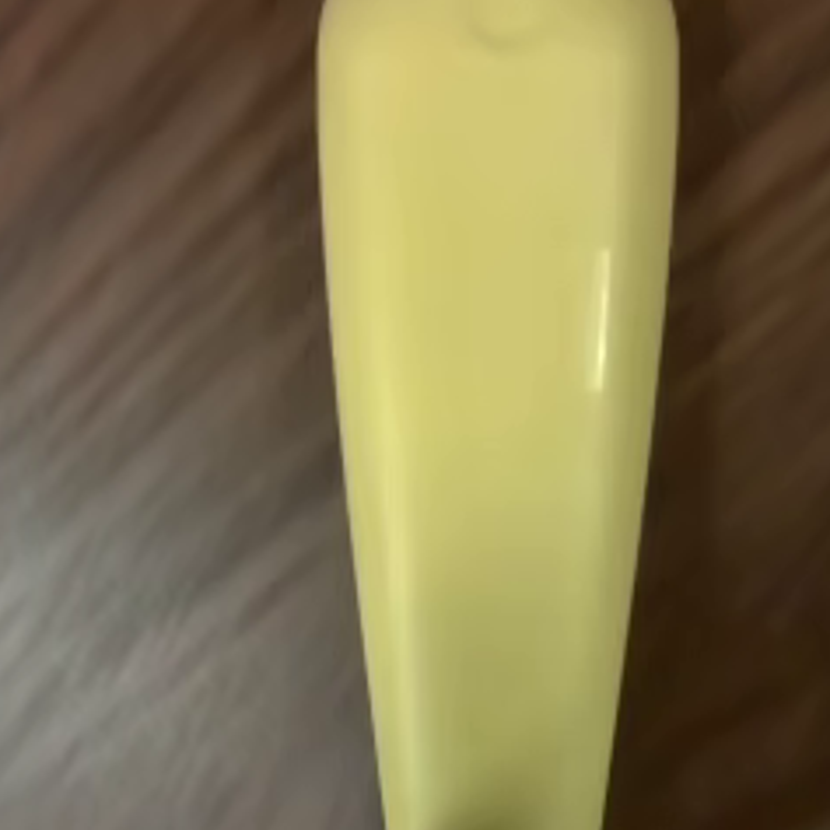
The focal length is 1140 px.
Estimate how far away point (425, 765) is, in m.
0.084
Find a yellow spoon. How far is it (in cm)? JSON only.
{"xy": [495, 19], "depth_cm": 6.7}
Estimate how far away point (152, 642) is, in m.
0.094
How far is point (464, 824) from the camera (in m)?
0.085
